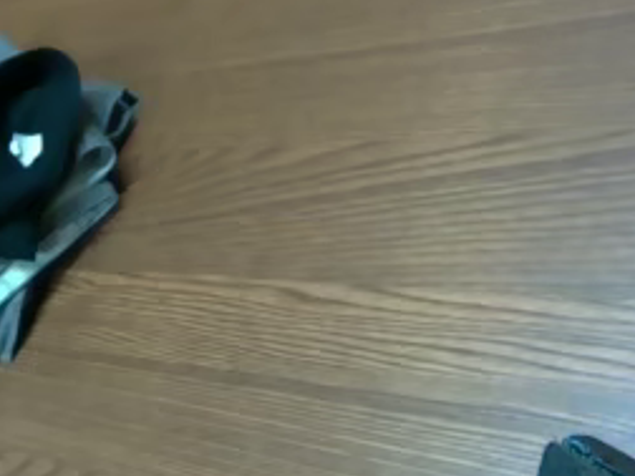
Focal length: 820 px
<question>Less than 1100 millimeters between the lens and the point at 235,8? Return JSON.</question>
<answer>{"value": true}</answer>
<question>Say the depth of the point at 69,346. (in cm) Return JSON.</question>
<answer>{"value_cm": 67}</answer>
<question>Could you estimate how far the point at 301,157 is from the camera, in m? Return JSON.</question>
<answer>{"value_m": 0.67}</answer>
